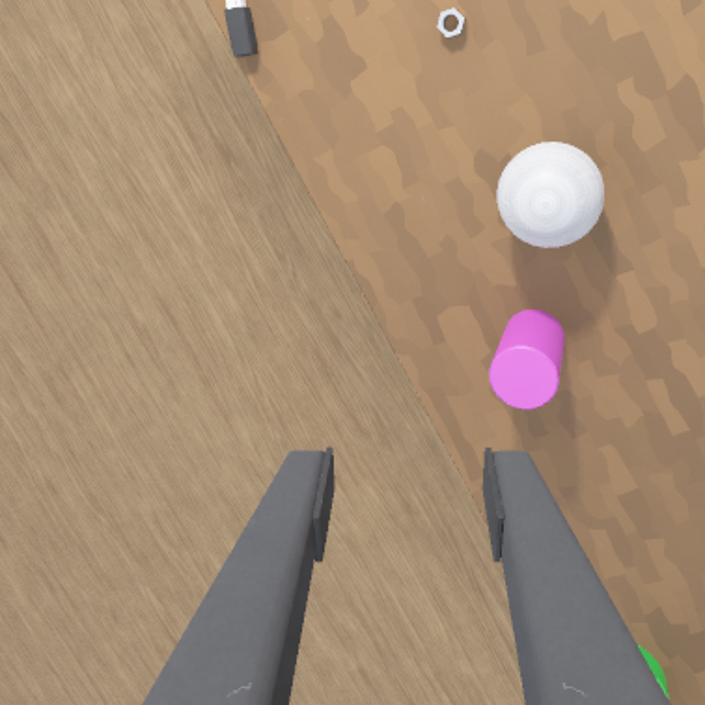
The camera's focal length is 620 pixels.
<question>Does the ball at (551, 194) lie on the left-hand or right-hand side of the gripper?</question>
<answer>right</answer>
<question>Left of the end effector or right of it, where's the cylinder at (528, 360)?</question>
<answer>right</answer>
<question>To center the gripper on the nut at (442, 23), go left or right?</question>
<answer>right</answer>
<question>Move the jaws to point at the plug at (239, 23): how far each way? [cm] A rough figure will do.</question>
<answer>left: 12 cm, up: 7 cm</answer>
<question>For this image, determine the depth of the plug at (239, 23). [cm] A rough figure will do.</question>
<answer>approx. 44 cm</answer>
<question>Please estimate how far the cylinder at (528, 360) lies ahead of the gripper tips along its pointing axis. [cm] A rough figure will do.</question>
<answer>approx. 25 cm</answer>
